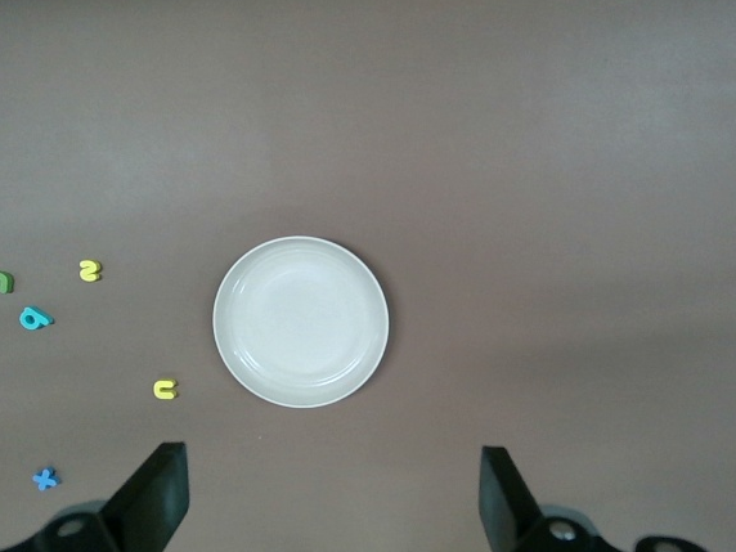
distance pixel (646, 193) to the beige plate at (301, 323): 41.7 centimeters
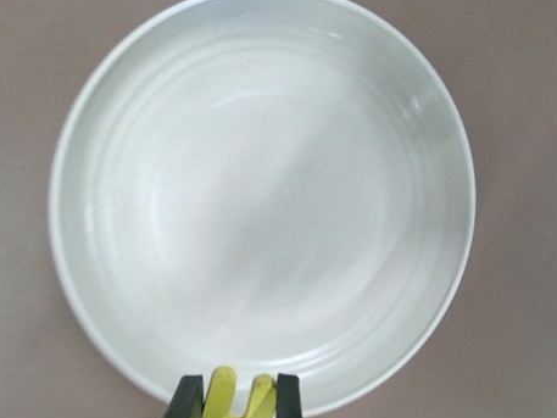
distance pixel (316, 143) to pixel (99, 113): 10.2 centimeters
